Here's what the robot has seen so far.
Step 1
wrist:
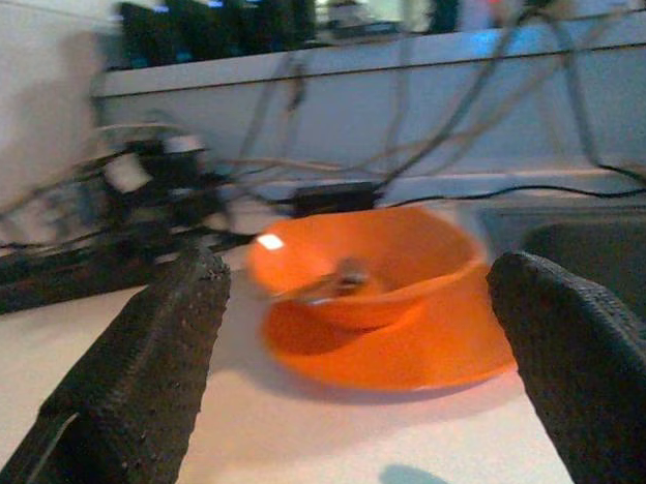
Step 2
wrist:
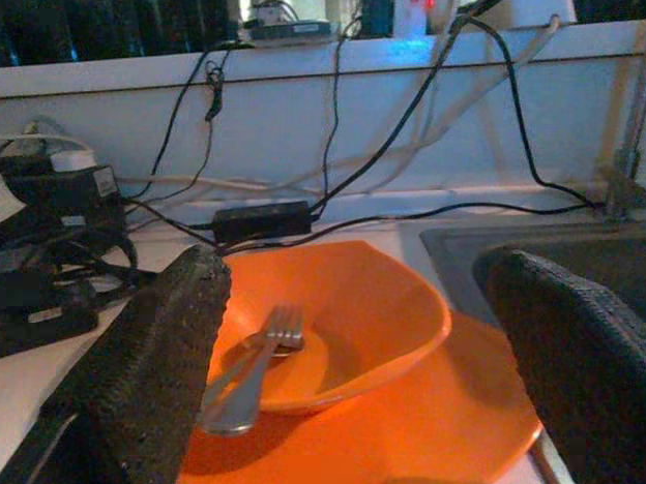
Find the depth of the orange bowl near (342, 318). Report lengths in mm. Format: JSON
{"result_mm": 325}
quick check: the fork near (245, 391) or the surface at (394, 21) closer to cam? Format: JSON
{"result": "fork near (245, 391)"}
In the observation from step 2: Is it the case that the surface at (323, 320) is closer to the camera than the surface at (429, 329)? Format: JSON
{"result": false}
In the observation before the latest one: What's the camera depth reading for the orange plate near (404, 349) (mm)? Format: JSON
{"result_mm": 308}
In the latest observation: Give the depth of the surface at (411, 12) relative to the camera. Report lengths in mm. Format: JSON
{"result_mm": 538}
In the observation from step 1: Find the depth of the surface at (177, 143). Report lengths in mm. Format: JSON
{"result_mm": 635}
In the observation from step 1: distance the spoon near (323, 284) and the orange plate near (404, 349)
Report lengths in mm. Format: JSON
{"result_mm": 90}
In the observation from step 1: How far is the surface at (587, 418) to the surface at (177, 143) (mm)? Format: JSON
{"result_mm": 651}
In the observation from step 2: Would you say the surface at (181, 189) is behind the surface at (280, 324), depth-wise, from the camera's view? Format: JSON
{"result": true}
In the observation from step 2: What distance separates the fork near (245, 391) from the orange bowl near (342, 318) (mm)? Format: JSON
{"result_mm": 144}
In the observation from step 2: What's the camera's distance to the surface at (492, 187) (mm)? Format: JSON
{"result_mm": 576}
